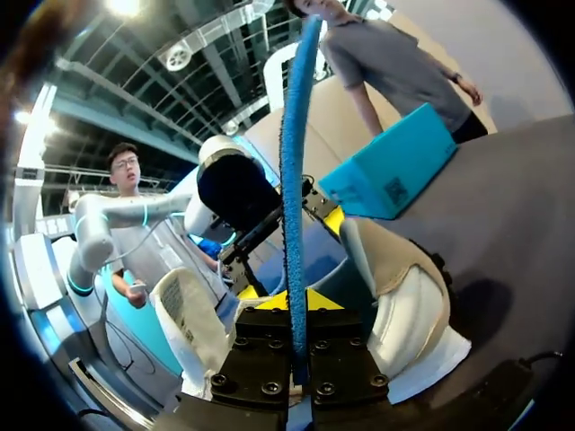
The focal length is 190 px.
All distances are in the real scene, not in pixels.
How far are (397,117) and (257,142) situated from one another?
1.659m

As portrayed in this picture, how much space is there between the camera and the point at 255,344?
2.58 inches

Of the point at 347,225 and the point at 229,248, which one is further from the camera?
the point at 229,248

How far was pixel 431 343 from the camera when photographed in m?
0.069

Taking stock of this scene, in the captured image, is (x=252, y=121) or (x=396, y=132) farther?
(x=252, y=121)

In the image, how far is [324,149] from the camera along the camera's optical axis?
6.455 ft

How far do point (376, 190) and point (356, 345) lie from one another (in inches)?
12.12

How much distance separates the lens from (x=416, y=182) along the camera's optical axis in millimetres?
329

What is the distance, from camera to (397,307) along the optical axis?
0.072m

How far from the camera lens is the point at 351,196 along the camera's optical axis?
448 mm

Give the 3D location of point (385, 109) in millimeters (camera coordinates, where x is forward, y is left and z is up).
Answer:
(1798, -1009, 1310)

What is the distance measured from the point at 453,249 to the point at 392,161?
21.9cm

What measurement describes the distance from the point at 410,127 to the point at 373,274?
14.89 inches

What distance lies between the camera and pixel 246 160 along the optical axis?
0.177m

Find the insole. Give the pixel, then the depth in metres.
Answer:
(292, 171), 0.067 metres

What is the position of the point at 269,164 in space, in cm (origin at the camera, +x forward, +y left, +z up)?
(199.9, 33.5, 61.3)

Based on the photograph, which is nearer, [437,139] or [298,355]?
[298,355]

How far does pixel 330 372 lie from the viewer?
5.0 centimetres
